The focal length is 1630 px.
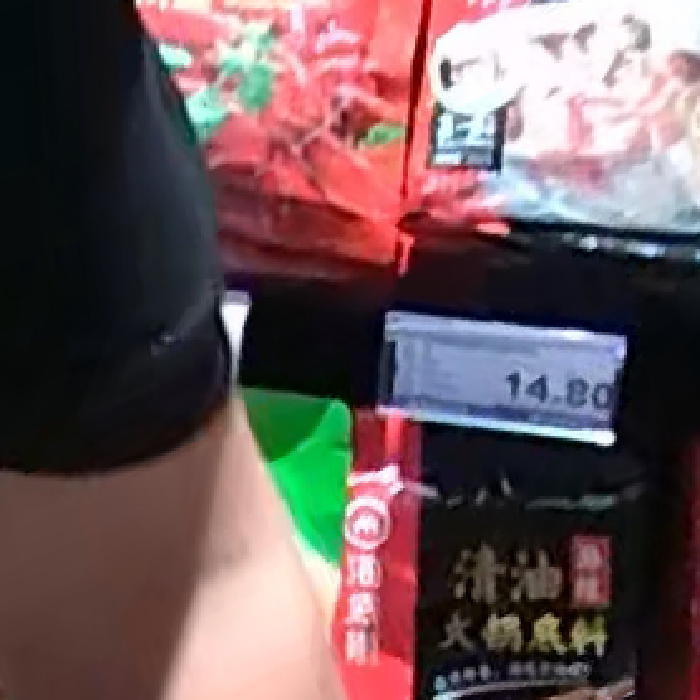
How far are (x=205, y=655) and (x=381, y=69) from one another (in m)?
0.445

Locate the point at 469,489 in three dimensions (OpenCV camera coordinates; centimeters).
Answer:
(5.4, 6.4, 74.8)

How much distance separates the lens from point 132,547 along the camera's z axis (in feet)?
1.067

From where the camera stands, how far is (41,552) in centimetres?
33.3

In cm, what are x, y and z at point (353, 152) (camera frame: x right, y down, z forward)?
(0.1, -8.6, 72.4)

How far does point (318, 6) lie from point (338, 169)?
0.070 metres

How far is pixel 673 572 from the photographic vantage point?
756 mm

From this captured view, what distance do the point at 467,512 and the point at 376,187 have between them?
153mm

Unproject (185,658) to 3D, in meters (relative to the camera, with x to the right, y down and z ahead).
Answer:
(-0.033, 0.063, 0.328)

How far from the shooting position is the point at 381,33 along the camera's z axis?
0.731 meters

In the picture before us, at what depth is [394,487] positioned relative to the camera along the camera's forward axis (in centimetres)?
74.6

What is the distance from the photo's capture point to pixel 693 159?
0.674m

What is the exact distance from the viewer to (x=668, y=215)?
0.673 m

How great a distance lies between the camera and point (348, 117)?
731mm

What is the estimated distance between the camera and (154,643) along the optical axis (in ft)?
1.063
